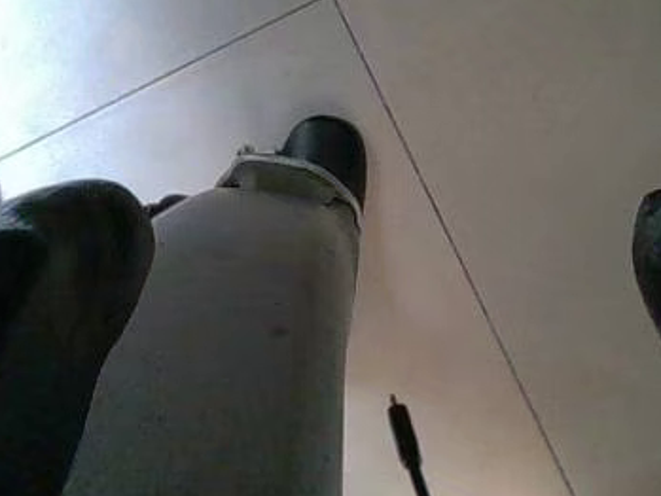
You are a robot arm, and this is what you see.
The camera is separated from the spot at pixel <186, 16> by 57.7 centimeters.
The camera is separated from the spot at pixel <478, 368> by 63.1 centimeters.
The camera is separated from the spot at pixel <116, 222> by 9.6 centimeters.
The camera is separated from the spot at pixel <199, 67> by 58.5 centimeters.
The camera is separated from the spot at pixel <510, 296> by 61.5 centimeters.
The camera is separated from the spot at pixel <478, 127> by 58.4 centimeters.
